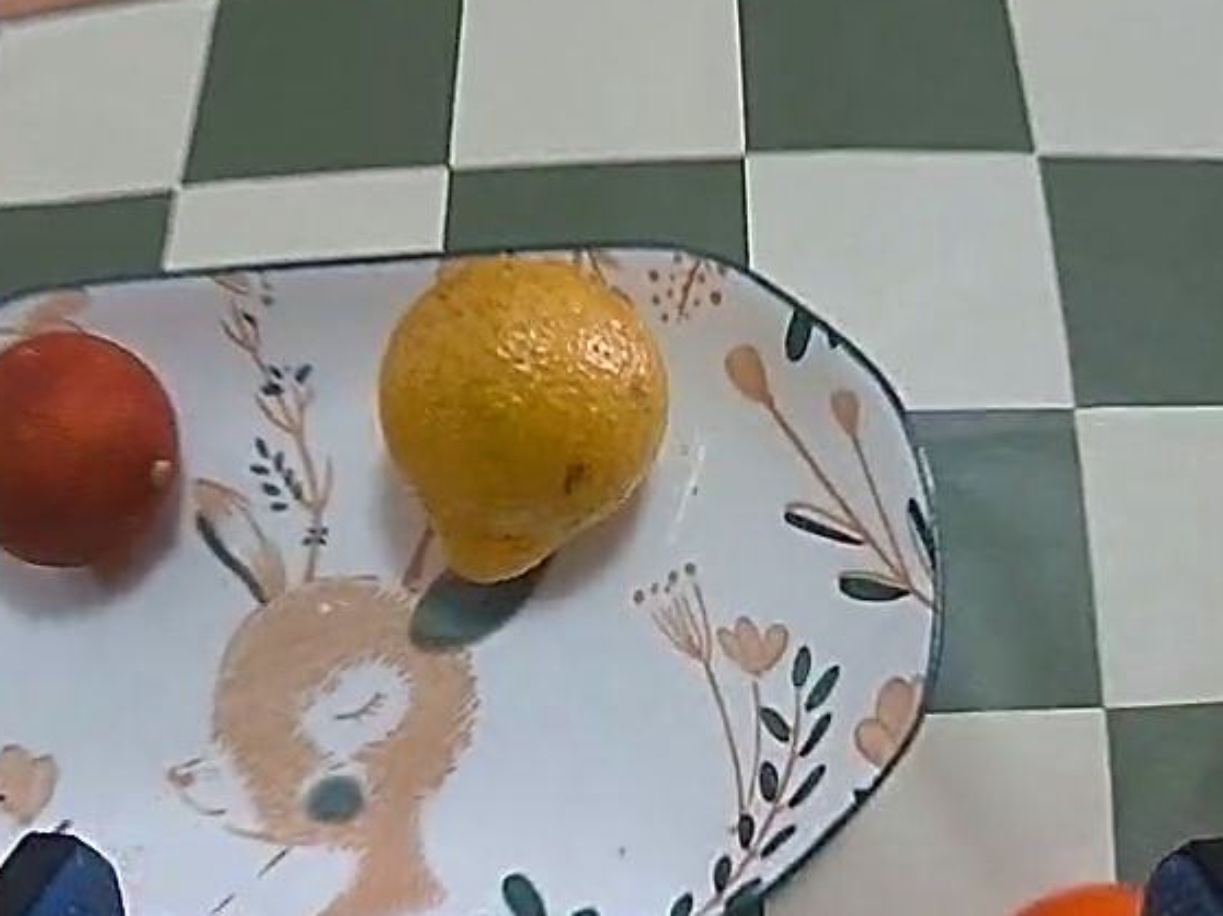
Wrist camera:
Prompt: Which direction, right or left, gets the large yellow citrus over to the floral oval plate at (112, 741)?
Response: Left.

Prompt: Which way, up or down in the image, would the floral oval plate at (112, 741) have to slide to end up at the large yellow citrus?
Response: Up.

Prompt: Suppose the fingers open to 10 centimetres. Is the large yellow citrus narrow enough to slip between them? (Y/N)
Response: Y.

